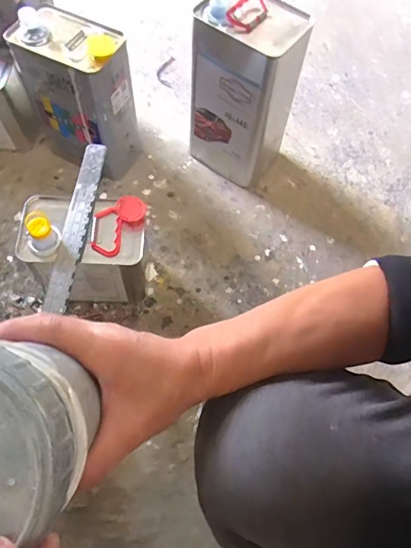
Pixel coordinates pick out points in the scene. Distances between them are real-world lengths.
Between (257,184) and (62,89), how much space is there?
0.397 m

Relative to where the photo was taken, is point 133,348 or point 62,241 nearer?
point 133,348

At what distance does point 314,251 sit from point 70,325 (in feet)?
2.038

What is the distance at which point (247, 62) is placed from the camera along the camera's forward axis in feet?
2.105

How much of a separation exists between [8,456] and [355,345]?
0.256 m

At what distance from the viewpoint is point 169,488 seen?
64.3cm

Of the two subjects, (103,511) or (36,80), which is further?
(36,80)

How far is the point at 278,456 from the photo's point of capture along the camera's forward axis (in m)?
0.284

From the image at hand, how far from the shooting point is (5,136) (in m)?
0.847

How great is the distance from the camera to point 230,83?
69.7 cm

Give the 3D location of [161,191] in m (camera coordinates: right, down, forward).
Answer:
(-0.088, -0.166, 0.868)

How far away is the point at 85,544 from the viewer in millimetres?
610

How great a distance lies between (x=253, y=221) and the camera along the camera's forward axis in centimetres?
84.7

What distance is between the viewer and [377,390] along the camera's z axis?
357 mm

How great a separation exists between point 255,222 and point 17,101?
0.542 meters

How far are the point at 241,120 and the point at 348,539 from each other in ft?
2.079

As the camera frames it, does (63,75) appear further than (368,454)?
Yes

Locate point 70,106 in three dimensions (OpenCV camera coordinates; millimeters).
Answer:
(-229, -285, 734)

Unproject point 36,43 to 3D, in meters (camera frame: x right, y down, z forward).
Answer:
(-0.262, -0.360, 0.674)

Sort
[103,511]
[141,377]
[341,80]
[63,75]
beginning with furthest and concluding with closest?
[341,80] → [63,75] → [103,511] → [141,377]

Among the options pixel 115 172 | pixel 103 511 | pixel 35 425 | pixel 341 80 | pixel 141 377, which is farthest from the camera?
pixel 341 80

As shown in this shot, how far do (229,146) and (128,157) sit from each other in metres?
0.222

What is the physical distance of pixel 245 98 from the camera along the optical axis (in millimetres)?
703
